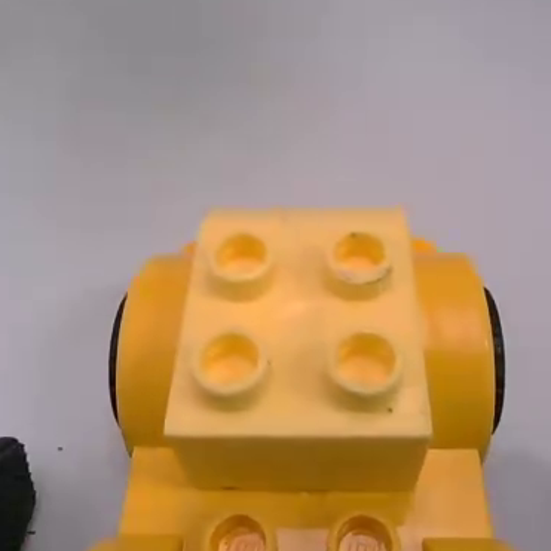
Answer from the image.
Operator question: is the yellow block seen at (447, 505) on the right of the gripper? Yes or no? Yes.
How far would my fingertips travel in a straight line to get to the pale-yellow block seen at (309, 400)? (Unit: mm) 30
